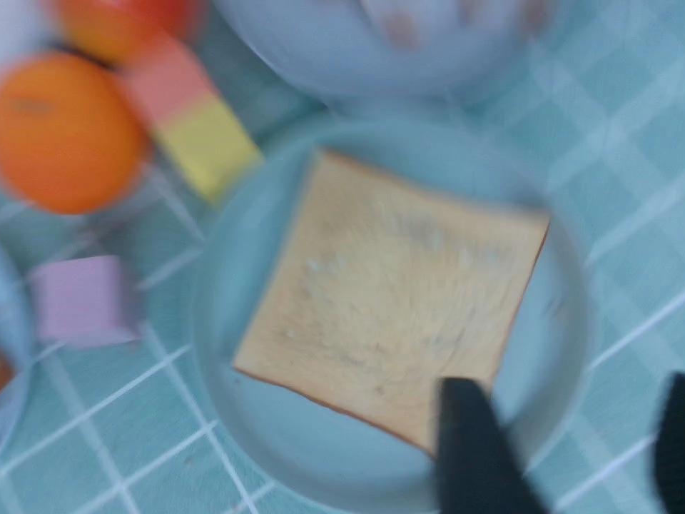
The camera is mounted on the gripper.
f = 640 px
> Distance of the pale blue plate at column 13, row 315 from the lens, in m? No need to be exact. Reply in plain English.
The depth of the pale blue plate at column 13, row 315 is 0.32 m.
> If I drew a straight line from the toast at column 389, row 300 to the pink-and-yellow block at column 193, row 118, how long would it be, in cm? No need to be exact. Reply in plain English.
The toast at column 389, row 300 and the pink-and-yellow block at column 193, row 118 sit about 13 cm from each other.
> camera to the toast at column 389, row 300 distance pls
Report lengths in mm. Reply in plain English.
The estimated depth of the toast at column 389, row 300 from the camera is 275 mm.
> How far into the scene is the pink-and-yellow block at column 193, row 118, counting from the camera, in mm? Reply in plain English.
The distance between the lens and the pink-and-yellow block at column 193, row 118 is 301 mm.
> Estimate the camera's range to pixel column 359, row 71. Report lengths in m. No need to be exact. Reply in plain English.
Measured from the camera, pixel column 359, row 71 is 0.34 m away.
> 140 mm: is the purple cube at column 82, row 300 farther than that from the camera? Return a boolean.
true
